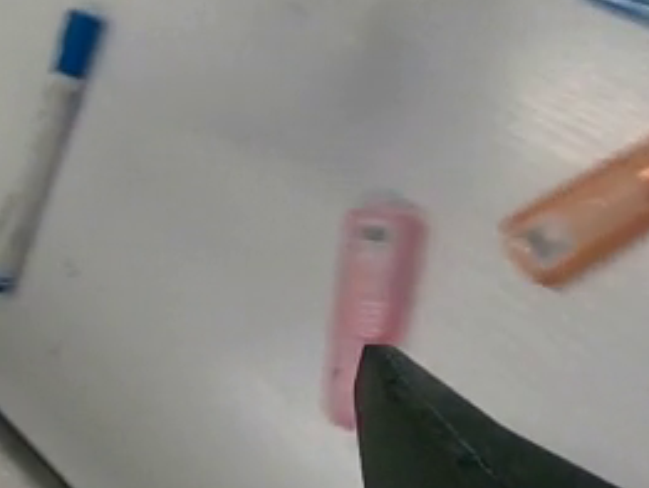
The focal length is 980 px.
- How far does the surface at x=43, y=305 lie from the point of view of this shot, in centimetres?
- I'd estimate 45.9 cm.
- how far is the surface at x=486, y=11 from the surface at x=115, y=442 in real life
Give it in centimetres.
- Estimated: 24.2 cm.
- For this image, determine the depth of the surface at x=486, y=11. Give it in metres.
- 0.367 m or so.
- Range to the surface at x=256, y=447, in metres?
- Approximately 0.400 m.
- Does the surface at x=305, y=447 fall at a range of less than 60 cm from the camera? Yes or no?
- yes
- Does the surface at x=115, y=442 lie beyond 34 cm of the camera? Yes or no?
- yes
